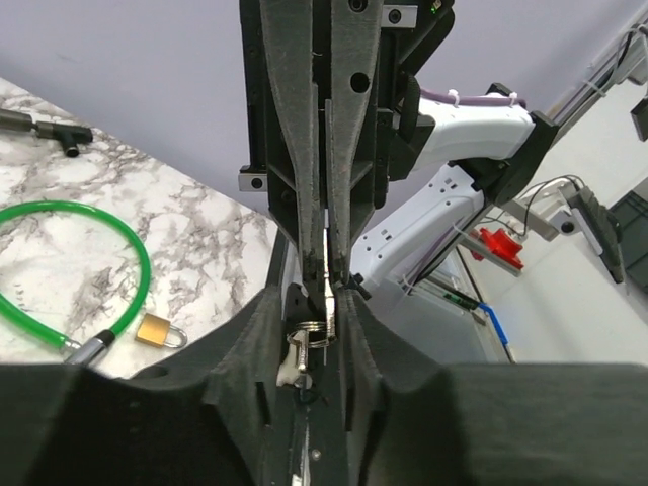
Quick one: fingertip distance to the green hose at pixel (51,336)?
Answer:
14.5in
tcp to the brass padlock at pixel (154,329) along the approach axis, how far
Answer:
5.6in
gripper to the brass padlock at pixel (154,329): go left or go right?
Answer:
left
